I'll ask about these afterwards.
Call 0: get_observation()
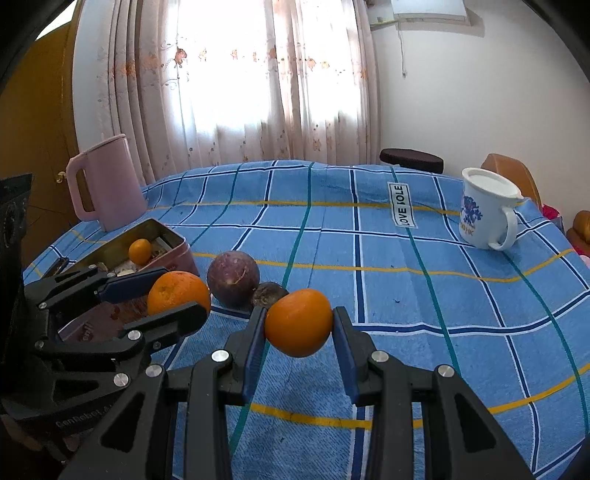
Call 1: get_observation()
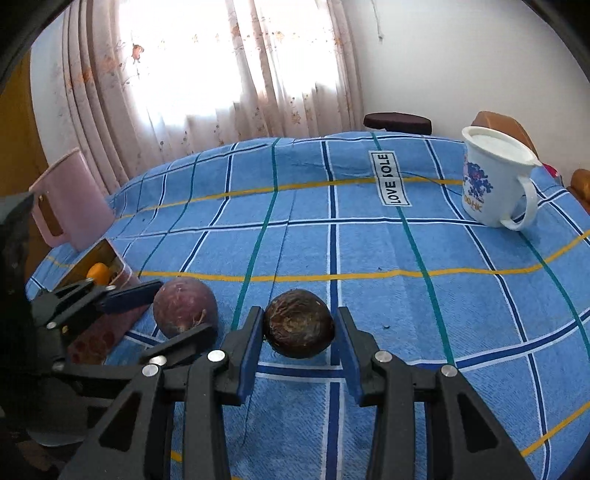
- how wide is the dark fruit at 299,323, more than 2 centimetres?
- yes
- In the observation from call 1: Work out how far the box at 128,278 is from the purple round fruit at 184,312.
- approximately 8.9 centimetres
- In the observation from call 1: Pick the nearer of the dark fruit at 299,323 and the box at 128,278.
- the dark fruit
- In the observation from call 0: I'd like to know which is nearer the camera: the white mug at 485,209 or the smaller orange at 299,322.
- the smaller orange
